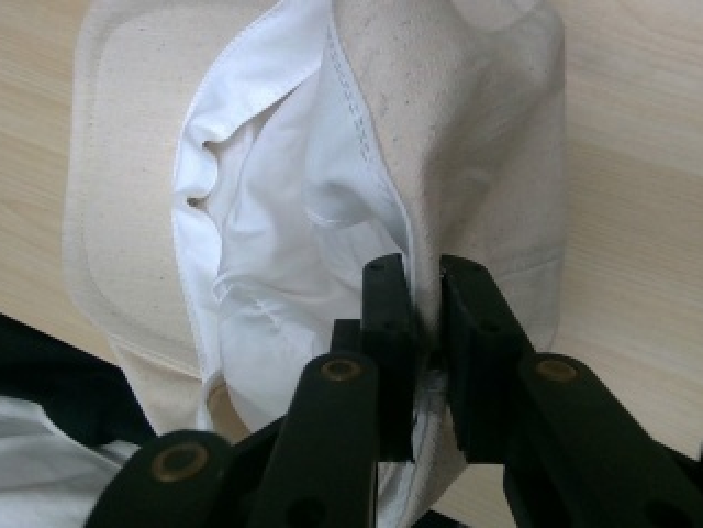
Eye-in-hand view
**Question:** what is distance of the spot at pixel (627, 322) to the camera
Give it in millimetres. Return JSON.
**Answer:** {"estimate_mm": 199}

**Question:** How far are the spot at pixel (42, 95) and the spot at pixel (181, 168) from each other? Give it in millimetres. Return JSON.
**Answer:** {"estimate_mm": 106}

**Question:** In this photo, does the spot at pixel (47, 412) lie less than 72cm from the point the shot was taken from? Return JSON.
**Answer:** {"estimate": true}

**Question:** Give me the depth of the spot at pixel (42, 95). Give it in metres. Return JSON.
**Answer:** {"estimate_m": 0.277}

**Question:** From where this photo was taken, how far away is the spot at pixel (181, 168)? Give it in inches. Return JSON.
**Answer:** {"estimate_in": 9.6}

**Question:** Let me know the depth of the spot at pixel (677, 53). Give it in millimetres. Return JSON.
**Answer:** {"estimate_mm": 181}

